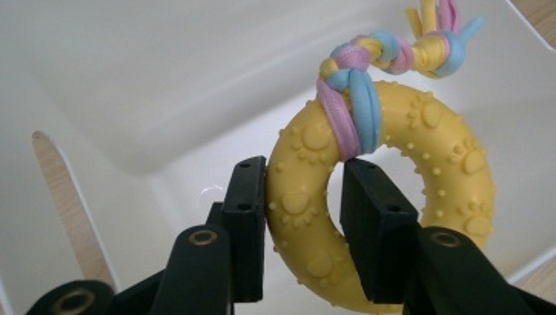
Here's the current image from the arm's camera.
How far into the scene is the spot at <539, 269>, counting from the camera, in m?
0.239 meters

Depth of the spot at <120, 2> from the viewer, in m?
0.170 meters

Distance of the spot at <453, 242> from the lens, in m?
0.067 meters

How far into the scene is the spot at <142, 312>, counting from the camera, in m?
0.063 meters

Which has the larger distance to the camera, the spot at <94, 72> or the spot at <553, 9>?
the spot at <553, 9>

